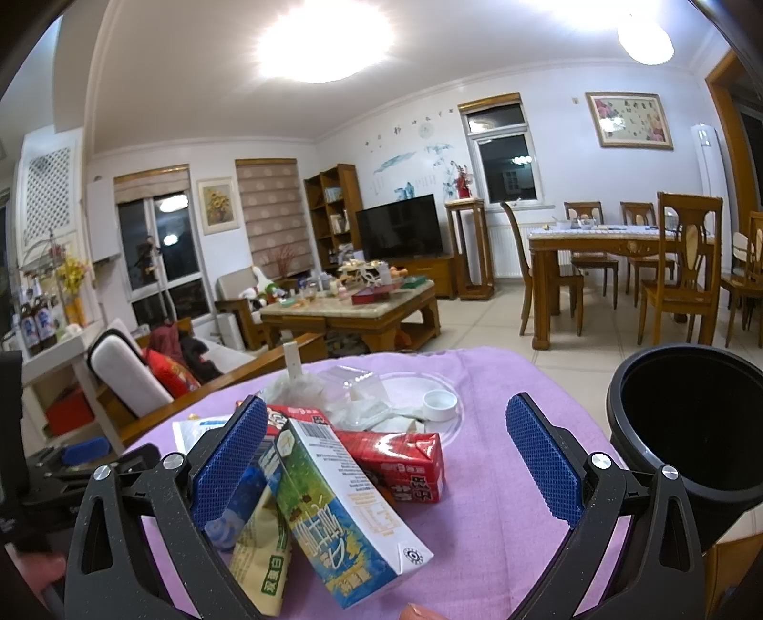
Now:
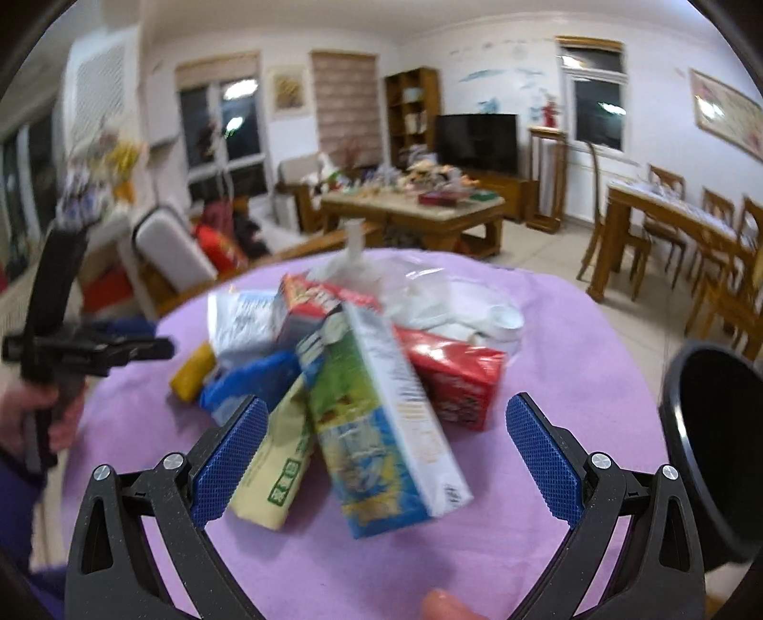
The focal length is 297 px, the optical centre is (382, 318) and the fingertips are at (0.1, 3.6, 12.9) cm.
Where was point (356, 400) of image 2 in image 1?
[314, 497]
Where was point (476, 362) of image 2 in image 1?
[416, 447]
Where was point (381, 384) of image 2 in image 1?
[332, 481]
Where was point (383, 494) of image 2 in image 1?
[354, 566]
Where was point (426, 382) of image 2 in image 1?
[375, 472]
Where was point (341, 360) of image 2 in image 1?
[296, 468]
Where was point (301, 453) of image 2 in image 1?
[282, 550]
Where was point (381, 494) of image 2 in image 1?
[352, 566]
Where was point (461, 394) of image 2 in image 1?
[408, 476]
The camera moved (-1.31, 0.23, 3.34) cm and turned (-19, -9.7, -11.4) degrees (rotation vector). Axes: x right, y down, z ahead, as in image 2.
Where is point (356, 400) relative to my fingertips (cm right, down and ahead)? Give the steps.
Same point in image 1: (314, 497)
Lens distortion: too large to triangulate
Depth by eye ≈ 13.2 cm
Right of the camera = (x - centre x) * depth / focal length = (356 - 382) * 13.2 / 297 = -1.2 cm
Down from the camera = (y - centre y) * depth / focal length = (400 - 318) * 13.2 / 297 = 3.6 cm
Offset = (right, down, depth) - fingertips = (-1.2, 3.6, 13.2) - (0.1, 3.6, 12.9) = (-1.3, 0.0, 0.3) cm
Is that point where the fingertips would close? yes
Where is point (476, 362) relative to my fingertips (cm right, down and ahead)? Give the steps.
Same point in image 1: (416, 447)
Lens distortion: too large to triangulate
Depth by eye ≈ 17.5 cm
Right of the camera ≈ 5.8 cm
Down from the camera ≈ 2.7 cm
Offset = (right, down, depth) - fingertips = (5.8, 2.7, 17.5) - (0.1, 3.6, 12.9) = (5.7, -0.9, 4.6) cm
Is that point where the fingertips would close? no
